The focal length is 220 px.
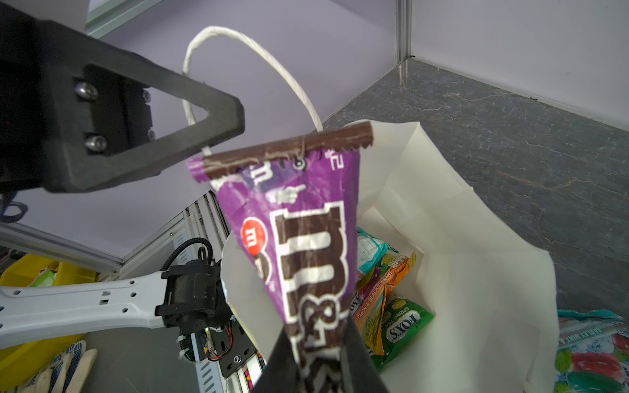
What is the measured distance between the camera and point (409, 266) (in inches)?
11.40

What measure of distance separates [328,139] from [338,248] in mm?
28

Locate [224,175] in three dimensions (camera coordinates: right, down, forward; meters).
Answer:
(-0.026, -0.004, 0.062)

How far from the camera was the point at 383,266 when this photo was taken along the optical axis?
294mm

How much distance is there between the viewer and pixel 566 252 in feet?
1.071

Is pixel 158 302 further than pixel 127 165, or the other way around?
pixel 158 302

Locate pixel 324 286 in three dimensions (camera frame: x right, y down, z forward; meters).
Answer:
(0.002, 0.025, 0.062)

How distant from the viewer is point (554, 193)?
372 mm

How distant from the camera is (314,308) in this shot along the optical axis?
0.062m

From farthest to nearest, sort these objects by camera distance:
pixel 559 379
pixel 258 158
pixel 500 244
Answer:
pixel 559 379, pixel 500 244, pixel 258 158

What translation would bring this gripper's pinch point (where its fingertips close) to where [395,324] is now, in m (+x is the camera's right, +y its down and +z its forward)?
(0.093, 0.095, 0.163)

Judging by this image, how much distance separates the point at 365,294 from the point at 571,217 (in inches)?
14.05

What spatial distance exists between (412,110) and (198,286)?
1.914ft

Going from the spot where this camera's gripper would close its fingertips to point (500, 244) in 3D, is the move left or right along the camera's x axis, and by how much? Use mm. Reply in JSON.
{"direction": "right", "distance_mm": 129}

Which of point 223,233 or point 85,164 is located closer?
point 85,164

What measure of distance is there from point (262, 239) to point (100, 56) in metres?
0.108

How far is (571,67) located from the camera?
407 mm

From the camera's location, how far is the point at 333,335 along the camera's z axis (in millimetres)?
63

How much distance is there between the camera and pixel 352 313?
27.2 centimetres

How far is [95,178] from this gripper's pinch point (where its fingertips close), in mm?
112

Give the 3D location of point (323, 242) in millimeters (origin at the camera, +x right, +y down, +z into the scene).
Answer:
(2, 13, 62)

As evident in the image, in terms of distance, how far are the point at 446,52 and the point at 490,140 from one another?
11.55 inches

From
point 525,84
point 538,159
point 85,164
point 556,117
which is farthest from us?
point 525,84

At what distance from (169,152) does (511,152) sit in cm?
56.0

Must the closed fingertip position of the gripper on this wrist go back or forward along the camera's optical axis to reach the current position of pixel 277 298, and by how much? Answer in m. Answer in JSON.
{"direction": "back", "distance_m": 0.033}

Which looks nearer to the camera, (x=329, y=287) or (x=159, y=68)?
(x=329, y=287)

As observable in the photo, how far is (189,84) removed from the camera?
10.6cm
